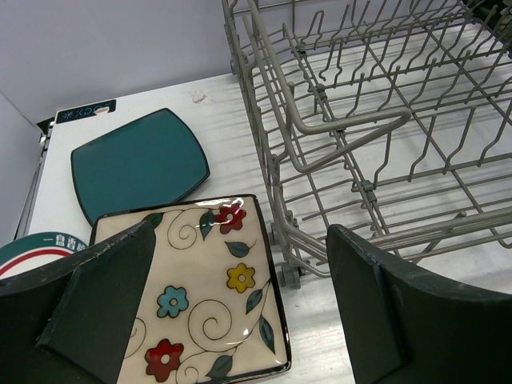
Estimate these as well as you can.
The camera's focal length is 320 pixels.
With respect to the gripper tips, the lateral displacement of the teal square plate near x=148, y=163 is 6 inches left.
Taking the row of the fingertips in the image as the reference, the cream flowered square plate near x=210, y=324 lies below it.
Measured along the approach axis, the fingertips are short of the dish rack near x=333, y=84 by 15 inches.
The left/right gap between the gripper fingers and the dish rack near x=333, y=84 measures 5 inches right.
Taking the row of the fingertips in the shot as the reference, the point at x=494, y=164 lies above it.
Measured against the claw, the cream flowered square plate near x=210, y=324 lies left.
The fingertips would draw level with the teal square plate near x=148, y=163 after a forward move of 10 inches.
